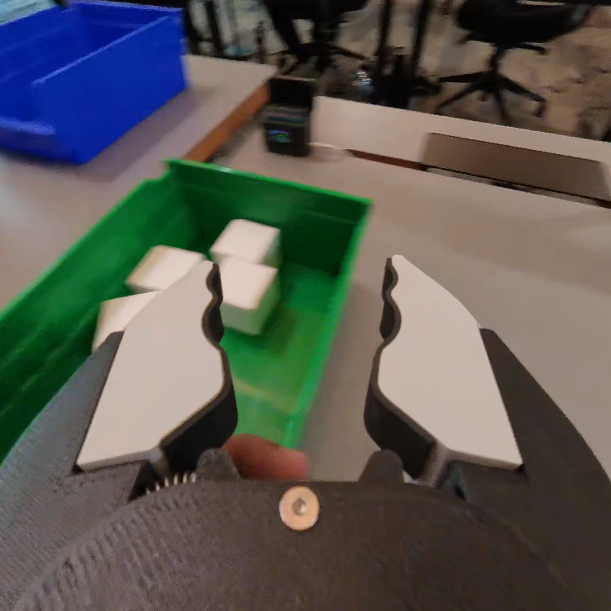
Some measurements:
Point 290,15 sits 68.0 inches from the camera.
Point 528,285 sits 13.9 inches from the camera.
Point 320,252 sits 13.6 inches from the camera.
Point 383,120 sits 21.8 inches from the camera.
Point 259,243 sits 12.7 inches from the camera.
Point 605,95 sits 79.7 inches from the camera.
